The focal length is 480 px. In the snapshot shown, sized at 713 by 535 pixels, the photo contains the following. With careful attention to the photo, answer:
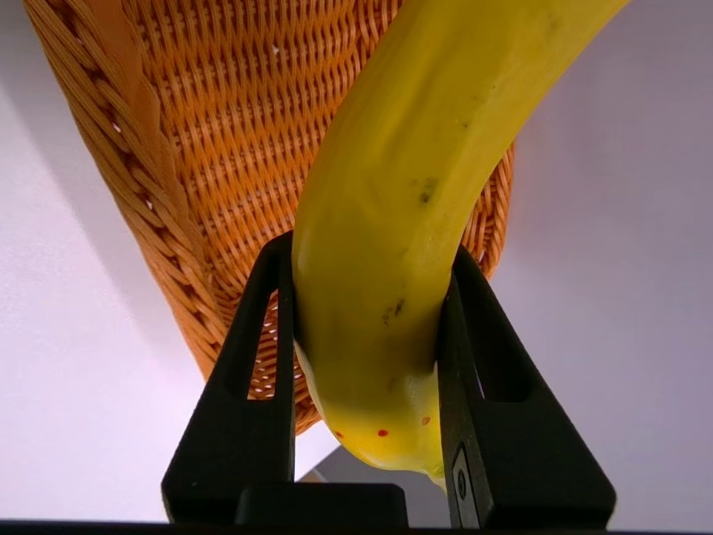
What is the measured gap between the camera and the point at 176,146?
8.64 inches

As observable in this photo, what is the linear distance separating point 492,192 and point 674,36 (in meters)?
0.106

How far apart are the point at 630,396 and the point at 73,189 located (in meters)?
0.354

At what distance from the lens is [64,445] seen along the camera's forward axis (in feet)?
0.836

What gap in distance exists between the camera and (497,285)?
0.360 metres

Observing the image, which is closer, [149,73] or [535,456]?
[535,456]

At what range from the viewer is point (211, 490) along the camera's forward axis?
59mm

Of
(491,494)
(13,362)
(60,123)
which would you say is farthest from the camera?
(13,362)

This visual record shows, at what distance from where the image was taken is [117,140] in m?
0.129

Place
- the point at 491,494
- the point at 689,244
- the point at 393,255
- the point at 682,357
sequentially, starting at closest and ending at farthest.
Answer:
the point at 491,494 < the point at 393,255 < the point at 689,244 < the point at 682,357

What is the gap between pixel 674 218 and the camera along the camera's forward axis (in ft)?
0.809

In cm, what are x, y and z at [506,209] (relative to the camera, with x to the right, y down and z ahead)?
(8.7, -3.4, 29.0)

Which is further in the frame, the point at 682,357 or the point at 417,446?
the point at 682,357

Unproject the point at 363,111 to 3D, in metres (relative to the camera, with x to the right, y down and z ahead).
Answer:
(0.001, -0.026, 0.080)

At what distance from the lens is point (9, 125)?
0.180 metres

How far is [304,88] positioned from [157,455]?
248 millimetres

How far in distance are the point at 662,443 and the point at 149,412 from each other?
1.105 feet

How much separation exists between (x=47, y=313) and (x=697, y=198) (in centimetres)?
31.0

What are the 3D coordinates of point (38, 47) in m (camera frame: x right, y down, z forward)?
(-0.124, -0.086, 0.177)

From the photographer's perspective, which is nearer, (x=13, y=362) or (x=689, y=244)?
(x=13, y=362)

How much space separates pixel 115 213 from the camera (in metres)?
0.225

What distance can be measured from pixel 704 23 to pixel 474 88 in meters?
0.182

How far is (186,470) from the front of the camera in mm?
62
